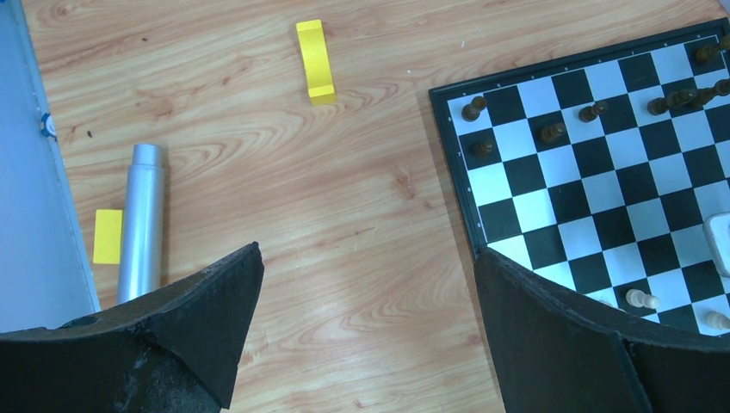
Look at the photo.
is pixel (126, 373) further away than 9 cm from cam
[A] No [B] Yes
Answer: A
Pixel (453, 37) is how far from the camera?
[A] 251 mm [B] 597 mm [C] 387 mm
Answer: C
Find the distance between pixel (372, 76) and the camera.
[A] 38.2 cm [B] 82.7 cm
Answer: A
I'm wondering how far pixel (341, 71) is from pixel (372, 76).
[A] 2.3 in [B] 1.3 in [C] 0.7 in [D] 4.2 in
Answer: B
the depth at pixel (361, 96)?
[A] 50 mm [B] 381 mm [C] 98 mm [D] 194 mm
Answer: B
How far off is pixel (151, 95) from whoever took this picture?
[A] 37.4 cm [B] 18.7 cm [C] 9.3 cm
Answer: A
